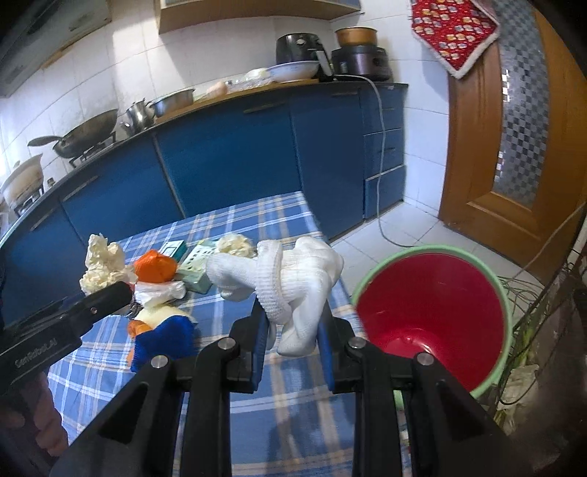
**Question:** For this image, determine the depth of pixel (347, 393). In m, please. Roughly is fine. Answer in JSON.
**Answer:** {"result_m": 0.16}

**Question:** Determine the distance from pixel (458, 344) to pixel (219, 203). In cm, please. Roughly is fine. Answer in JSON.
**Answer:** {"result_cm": 78}

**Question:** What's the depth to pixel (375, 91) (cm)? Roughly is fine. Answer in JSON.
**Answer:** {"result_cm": 84}

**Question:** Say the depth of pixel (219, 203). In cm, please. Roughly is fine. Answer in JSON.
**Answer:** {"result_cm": 74}

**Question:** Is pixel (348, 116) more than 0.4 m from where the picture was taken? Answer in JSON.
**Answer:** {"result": true}

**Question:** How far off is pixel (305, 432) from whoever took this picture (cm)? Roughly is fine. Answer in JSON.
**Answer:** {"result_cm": 14}

